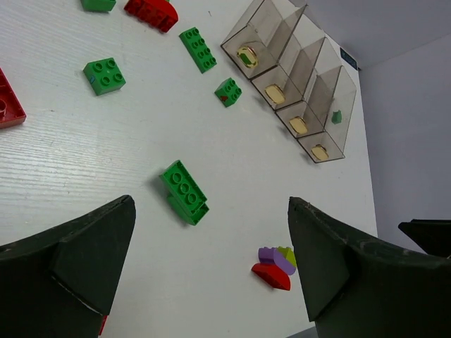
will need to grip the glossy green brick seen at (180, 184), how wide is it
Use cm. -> Close to 3 cm.
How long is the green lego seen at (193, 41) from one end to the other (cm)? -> 6 cm or so.
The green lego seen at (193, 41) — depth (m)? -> About 0.41 m.
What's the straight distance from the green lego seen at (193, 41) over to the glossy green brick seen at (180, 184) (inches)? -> About 9 in, straight-line.
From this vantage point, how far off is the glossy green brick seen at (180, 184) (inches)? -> Maybe 13 in.
